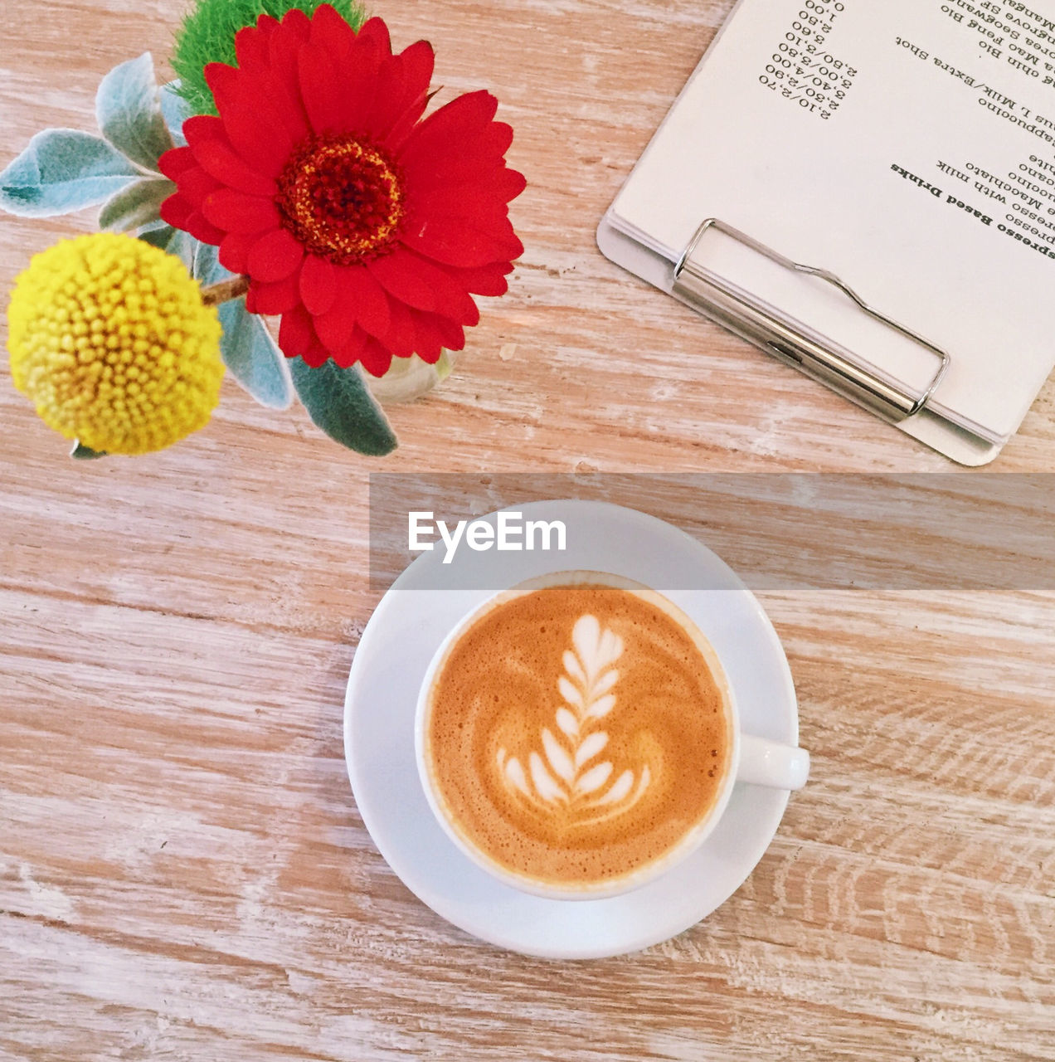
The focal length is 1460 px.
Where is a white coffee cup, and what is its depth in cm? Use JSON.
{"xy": [742, 750], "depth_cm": 44.1}
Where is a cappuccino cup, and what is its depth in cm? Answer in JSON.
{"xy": [584, 737], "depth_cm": 45.0}
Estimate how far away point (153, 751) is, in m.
0.473
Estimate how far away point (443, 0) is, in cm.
48.3
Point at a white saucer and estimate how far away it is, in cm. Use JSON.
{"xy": [395, 712], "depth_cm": 46.4}
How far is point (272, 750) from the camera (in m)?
0.474
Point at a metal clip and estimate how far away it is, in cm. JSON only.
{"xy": [792, 334], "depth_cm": 46.8}
